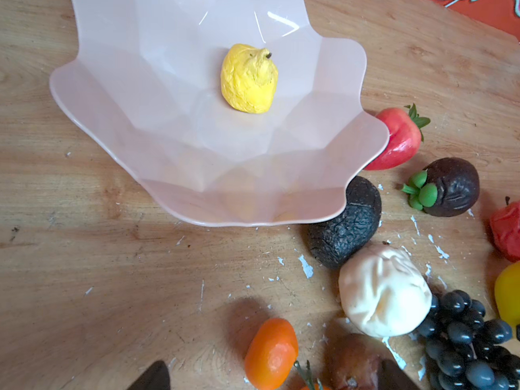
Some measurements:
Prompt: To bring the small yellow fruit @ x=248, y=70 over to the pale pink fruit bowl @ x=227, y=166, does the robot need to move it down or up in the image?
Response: down

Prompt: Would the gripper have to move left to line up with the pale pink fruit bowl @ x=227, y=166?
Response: yes

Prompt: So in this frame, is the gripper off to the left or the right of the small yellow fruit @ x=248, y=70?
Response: right

